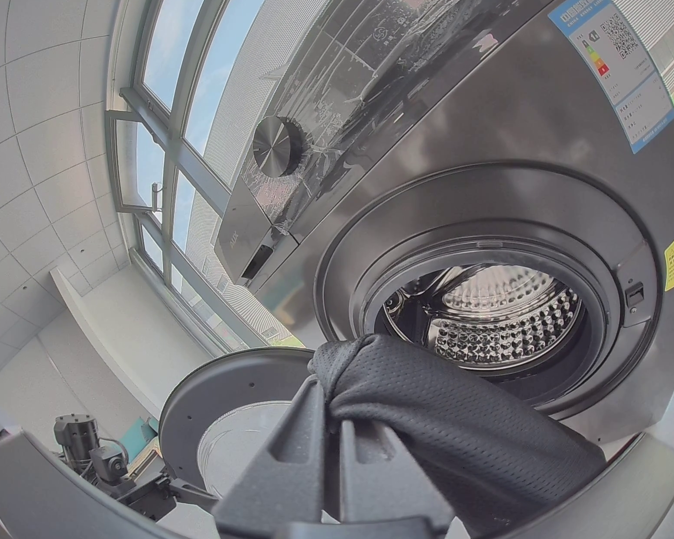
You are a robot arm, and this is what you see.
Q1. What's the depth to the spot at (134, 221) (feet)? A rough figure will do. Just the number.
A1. 8

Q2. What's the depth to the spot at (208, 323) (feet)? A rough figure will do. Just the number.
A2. 11

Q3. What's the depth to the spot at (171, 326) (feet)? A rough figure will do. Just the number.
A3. 10

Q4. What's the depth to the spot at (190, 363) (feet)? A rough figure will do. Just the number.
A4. 10

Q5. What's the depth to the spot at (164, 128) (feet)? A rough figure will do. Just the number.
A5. 4

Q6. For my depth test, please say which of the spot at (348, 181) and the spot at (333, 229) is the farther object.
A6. spot at (333, 229)

